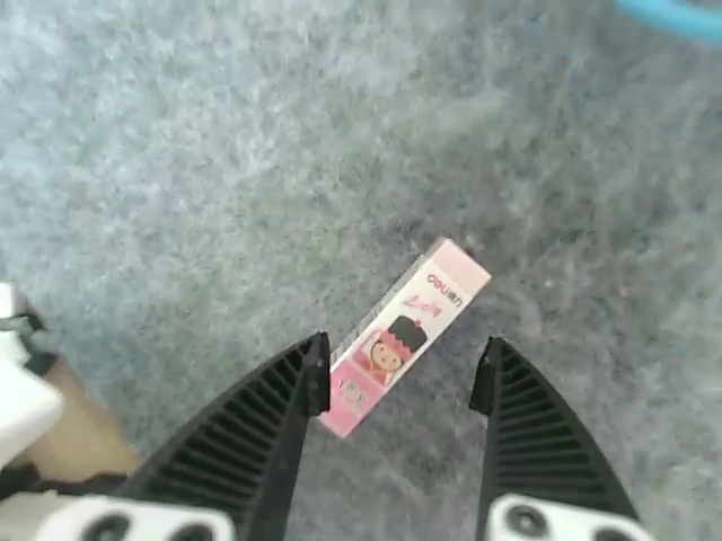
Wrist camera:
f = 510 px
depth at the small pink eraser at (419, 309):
131 millimeters
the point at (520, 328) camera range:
147 millimeters
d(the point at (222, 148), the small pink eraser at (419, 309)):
71 millimeters
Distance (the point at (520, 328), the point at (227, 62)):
111 millimeters
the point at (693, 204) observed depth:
136 millimeters
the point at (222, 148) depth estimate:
143 millimeters
